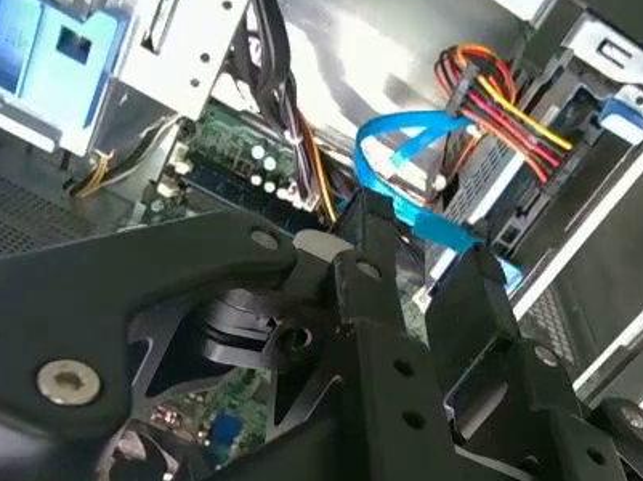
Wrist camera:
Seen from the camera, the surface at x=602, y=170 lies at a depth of 24.1 centimetres.
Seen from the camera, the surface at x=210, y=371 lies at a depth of 10.5 centimetres.
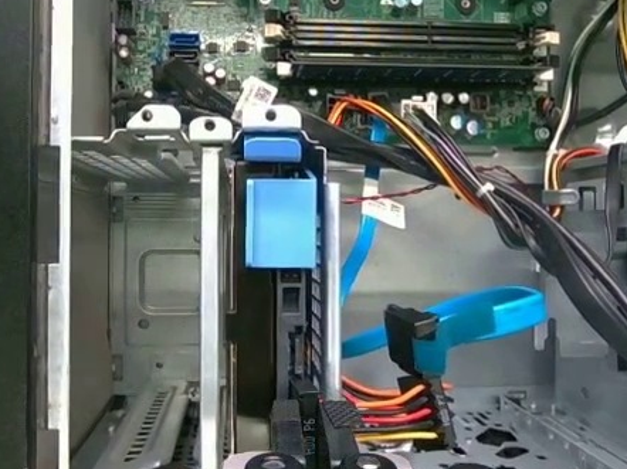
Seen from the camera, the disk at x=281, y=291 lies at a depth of 17.1 centimetres.
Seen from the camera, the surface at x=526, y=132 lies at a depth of 32.5 centimetres.
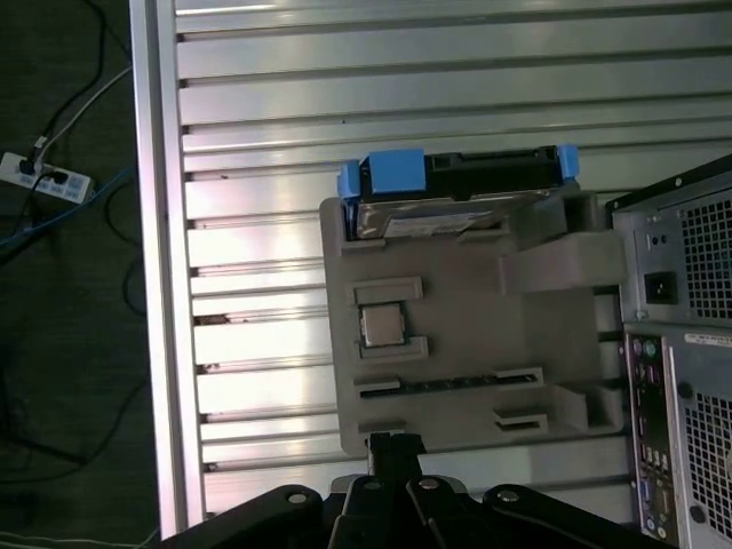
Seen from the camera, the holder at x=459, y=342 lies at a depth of 36.6 centimetres.
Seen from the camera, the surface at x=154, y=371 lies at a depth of 36.7 centimetres.
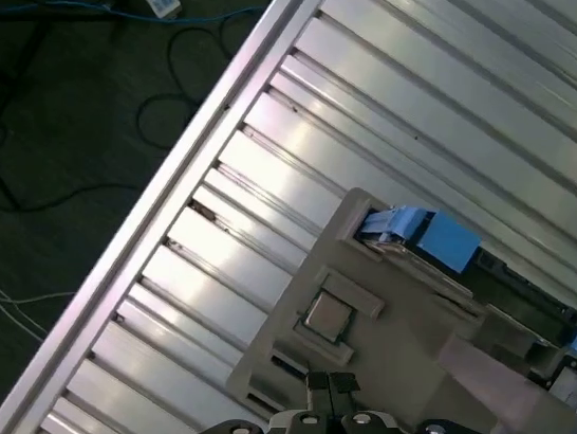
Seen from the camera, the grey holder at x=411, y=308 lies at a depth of 35.3 centimetres.
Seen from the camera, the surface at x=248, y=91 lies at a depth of 37.0 centimetres.
